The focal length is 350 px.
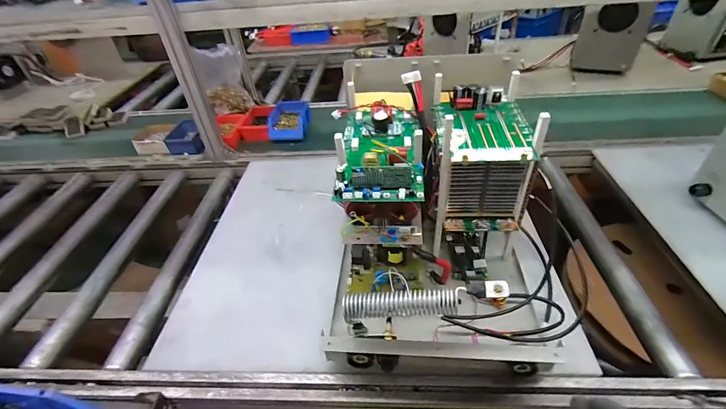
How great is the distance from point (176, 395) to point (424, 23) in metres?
1.361

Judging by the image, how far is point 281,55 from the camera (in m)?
1.725

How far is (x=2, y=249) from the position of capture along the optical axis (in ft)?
2.605

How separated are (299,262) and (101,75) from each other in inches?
56.86

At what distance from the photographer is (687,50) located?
137.9 cm

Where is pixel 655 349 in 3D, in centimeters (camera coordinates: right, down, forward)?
(46.1, 22.9, 55.9)

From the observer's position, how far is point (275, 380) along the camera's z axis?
20.82 inches

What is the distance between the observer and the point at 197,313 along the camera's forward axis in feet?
2.096

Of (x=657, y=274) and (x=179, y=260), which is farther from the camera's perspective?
(x=657, y=274)

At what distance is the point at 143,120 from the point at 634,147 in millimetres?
1515

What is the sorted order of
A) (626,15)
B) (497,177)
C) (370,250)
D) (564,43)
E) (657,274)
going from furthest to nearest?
(564,43)
(626,15)
(657,274)
(370,250)
(497,177)

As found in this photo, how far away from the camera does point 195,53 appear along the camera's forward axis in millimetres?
1077

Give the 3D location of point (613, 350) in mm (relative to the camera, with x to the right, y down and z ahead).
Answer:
(531, 311, 752)

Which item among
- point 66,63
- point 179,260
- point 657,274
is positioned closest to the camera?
point 179,260

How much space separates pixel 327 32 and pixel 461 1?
121.2cm

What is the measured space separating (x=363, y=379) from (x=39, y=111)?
1.387 meters

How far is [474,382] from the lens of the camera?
513 millimetres

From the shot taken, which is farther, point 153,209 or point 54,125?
point 54,125

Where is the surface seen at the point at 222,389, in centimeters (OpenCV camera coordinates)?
(-20.7, 27.2, 52.1)

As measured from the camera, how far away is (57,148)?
1.134 metres

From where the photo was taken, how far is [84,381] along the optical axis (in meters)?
0.551

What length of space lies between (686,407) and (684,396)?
0.098 ft
